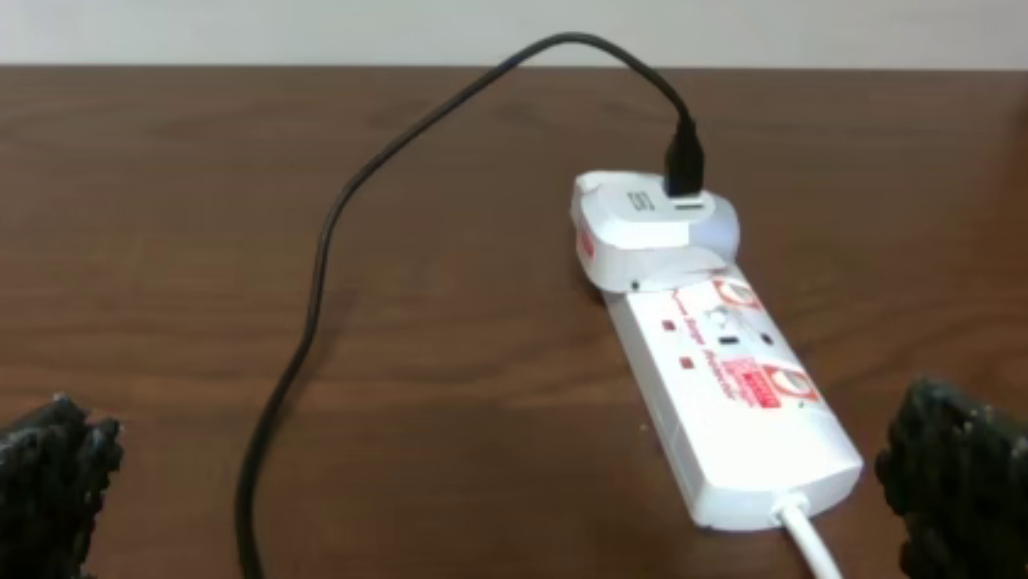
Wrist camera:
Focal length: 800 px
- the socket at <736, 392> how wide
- 6.5 cm
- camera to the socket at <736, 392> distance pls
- 30.5 cm
